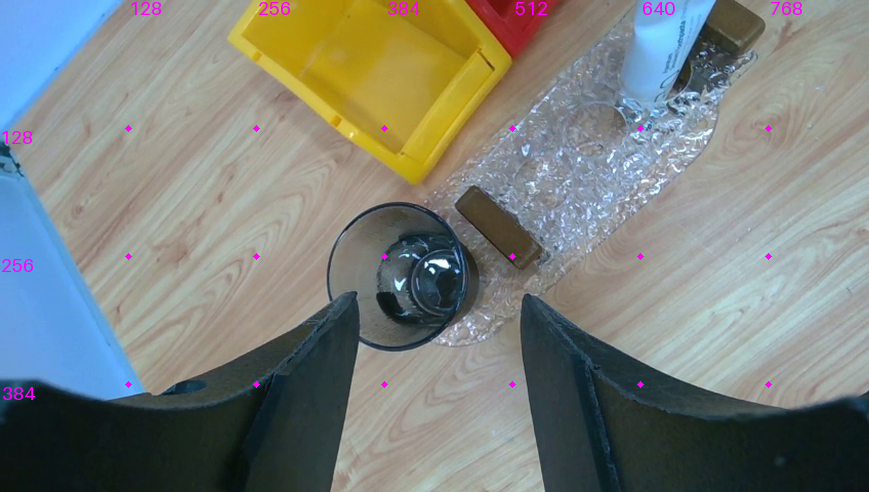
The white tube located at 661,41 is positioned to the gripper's right.
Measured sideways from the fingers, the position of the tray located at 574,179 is 100 mm right.
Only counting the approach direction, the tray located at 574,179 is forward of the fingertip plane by 170 mm.
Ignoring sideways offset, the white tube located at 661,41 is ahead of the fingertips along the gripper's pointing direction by 133 mm.
